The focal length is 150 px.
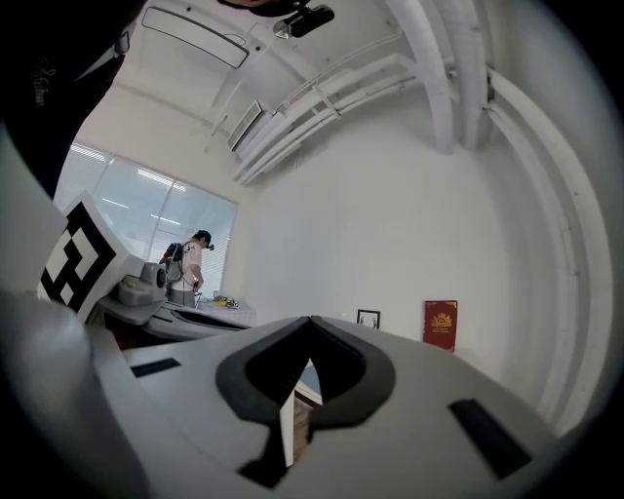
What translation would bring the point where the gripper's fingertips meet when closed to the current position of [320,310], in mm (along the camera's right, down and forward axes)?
(67, 438, 985)

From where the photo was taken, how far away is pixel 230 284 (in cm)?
207.3

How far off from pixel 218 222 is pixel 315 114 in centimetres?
199.7

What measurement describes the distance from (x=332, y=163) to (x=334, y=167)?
0.238 ft

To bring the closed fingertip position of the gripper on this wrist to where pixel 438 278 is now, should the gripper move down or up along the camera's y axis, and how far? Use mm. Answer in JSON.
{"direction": "down", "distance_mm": 112}

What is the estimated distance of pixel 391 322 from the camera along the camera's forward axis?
746 mm

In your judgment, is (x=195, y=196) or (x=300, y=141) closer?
(x=300, y=141)

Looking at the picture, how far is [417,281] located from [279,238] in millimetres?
1409

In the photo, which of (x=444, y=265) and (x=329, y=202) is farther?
(x=329, y=202)

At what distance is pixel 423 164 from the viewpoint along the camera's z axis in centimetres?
78.9

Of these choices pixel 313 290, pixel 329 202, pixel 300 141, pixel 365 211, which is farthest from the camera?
pixel 300 141

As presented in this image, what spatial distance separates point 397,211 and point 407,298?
549 millimetres

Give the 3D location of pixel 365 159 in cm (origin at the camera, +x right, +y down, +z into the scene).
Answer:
(45.8, -76.9, 113.3)

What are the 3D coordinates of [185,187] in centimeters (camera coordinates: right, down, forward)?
(-190.2, -89.8, 171.2)

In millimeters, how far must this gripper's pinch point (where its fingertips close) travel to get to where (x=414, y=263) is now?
867

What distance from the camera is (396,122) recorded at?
97.6 cm

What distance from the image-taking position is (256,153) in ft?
5.70

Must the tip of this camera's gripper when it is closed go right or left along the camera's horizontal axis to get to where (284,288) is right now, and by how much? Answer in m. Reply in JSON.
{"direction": "left", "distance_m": 0.276}

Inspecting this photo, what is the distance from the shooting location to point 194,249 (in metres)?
1.26

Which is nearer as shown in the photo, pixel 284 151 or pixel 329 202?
pixel 329 202

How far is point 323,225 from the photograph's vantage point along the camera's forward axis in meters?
1.28

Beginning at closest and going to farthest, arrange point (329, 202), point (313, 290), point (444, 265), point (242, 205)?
point (444, 265)
point (313, 290)
point (329, 202)
point (242, 205)

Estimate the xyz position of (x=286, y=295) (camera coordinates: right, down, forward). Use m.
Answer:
(-0.257, 0.472, 1.382)

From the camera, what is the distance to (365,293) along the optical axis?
35.38 inches

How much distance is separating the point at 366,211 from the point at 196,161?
2613 mm

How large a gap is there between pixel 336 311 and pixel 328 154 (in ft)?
5.16

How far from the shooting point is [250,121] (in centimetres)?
136.3
